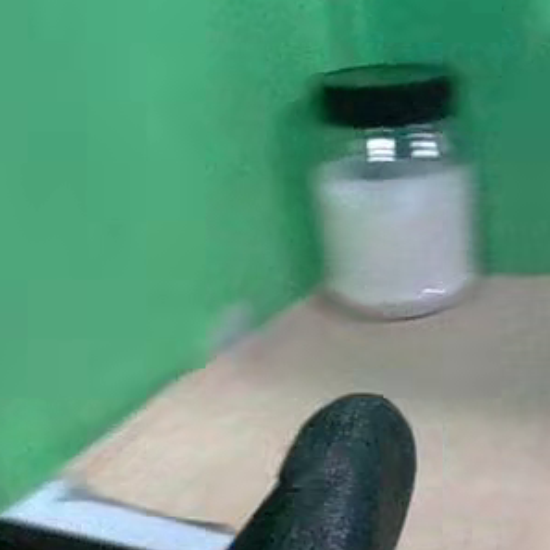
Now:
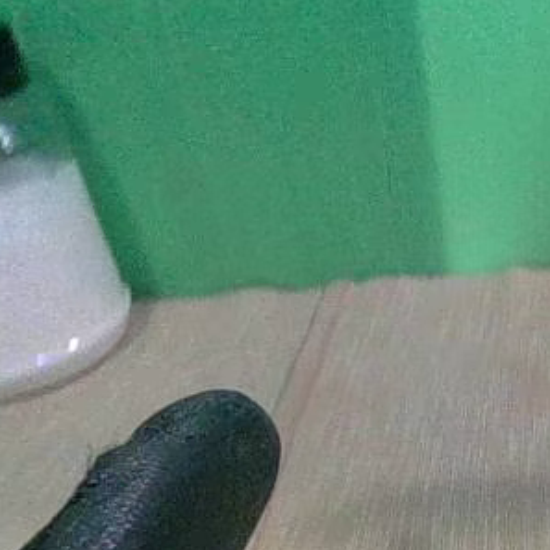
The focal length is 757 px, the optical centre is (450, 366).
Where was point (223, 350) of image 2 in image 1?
[541, 311]
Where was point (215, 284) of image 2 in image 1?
[534, 268]
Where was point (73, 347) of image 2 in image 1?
[443, 288]
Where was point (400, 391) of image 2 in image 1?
out of view
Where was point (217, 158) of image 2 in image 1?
out of view
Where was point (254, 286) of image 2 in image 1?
out of view
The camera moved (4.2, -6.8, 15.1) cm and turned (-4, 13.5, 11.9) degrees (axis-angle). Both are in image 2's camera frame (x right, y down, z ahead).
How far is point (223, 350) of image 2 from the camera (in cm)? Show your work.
In image 1: (541, 311)
Lens distortion: small
With the camera's turn undone = (541, 311) rotated by (4, -13.5, -11.9) degrees = (344, 258)
Shift in x = 344 - 223 = 121 px
Pixels from centre = 344 - 450 = -106 px
Depth = (focal length * move right - pixels from centre * move ahead) / shift = (757 * 4.2 - (-106) * 15.1) / 121 = (3179.4 - (-1600.6)) / 121 = 4780 / 121 = 39.5 cm
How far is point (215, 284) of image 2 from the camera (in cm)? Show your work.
In image 1: (534, 268)
Lens distortion: small
With the camera's turn undone = (534, 268) rotated by (4, -13.5, -11.9) degrees = (328, 216)
Shift in x = 328 - 215 = 113 px
Pixels from centre = 328 - 450 = -122 px
Depth = (focal length * move right - pixels from centre * move ahead) / shift = (757 * 4.2 - (-122) * 15.1) / 113 = (3179.4 - (-1842.2)) / 113 = 5021.6 / 113 = 44.4 cm
